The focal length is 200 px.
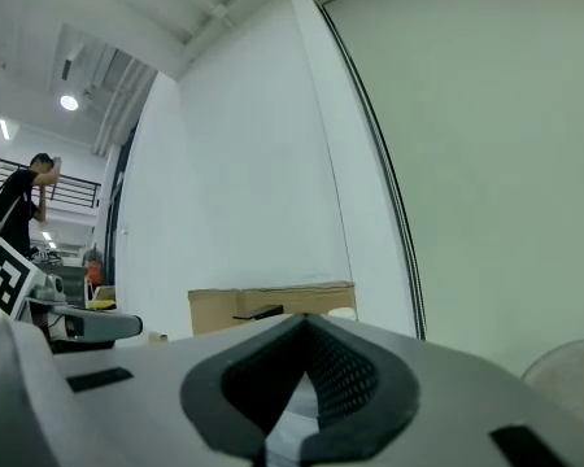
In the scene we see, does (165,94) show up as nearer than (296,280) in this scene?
No

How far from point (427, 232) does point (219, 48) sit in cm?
163.7

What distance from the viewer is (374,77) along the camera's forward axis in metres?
0.567

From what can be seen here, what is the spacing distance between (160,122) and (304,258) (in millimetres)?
1804

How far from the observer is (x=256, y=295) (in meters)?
0.482

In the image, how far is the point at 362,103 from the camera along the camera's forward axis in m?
0.418

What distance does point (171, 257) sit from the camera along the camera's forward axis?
0.861 m

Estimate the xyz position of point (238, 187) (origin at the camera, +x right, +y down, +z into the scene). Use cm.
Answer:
(-17.8, -15.0, 62.8)

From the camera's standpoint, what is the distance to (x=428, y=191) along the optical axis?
1.517ft

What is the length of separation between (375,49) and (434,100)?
0.370m

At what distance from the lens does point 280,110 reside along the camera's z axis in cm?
56.4

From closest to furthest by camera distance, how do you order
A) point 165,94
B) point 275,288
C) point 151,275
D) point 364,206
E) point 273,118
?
point 364,206 < point 275,288 < point 273,118 < point 151,275 < point 165,94

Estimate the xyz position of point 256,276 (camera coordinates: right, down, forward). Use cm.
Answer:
(-9.9, 12.0, 53.8)

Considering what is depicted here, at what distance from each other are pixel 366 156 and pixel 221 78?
100.1cm

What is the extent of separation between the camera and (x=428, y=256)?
45.1cm

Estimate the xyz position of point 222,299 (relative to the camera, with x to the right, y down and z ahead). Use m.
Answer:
(-0.206, 0.193, 0.558)

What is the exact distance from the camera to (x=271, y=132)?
22.53 inches

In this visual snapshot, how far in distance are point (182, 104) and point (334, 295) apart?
1538 millimetres

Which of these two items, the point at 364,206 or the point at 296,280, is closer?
the point at 364,206

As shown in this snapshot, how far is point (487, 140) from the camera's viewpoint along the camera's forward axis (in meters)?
0.362

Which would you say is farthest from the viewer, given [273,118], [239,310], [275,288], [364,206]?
[273,118]

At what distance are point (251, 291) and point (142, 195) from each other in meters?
1.407
